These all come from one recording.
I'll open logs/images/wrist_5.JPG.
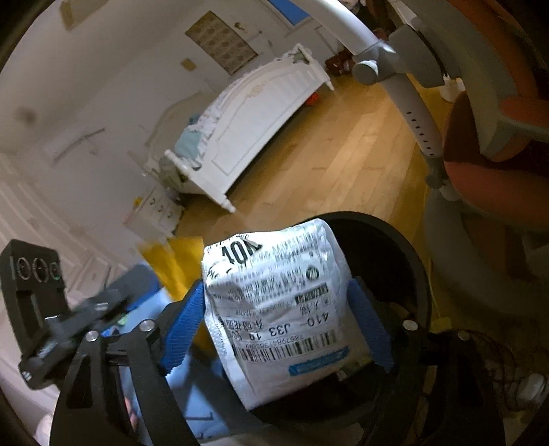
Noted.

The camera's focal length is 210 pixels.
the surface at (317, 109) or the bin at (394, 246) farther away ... The surface at (317, 109)
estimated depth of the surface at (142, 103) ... 2.63 m
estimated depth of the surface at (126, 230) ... 2.41 m
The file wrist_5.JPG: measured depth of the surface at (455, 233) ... 0.43 m
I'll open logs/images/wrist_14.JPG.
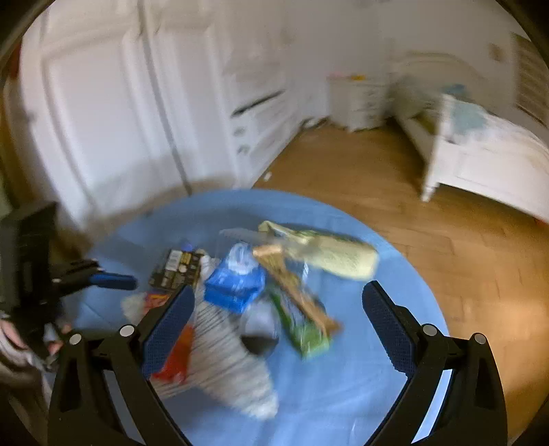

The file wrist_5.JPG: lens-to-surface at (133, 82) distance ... 2.40 m
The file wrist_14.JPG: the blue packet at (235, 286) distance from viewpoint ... 0.20 m
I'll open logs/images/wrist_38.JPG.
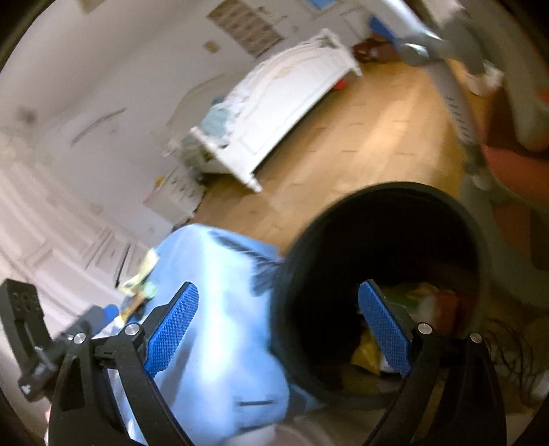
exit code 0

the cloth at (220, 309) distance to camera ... 0.19 m
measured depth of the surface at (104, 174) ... 2.13 m
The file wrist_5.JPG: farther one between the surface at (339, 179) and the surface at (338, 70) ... The surface at (338, 70)
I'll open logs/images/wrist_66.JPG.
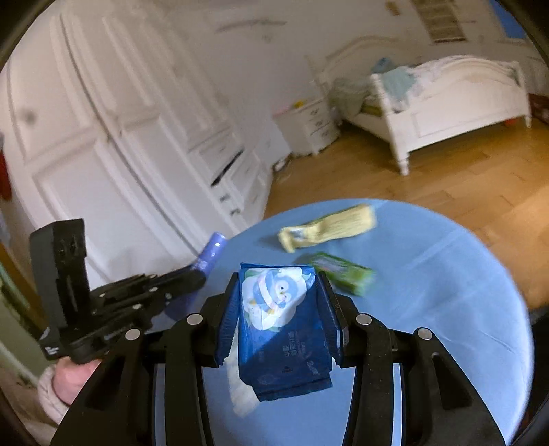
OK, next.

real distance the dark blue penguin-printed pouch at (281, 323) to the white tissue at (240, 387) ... 0.16 m
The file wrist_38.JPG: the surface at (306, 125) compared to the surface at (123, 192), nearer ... The surface at (306, 125)
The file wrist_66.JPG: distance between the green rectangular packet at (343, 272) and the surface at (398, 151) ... 1.34 m
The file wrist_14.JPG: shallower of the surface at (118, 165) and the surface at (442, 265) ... The surface at (118, 165)
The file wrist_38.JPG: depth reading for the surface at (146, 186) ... 2.62 m
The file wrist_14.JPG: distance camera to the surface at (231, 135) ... 1.03 m
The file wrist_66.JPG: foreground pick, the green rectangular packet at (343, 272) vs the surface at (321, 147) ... The green rectangular packet at (343, 272)
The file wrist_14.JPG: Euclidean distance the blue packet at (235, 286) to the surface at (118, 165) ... 0.59 m
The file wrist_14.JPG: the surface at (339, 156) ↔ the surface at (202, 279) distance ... 1.73 m
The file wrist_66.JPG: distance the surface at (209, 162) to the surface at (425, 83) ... 1.51 m
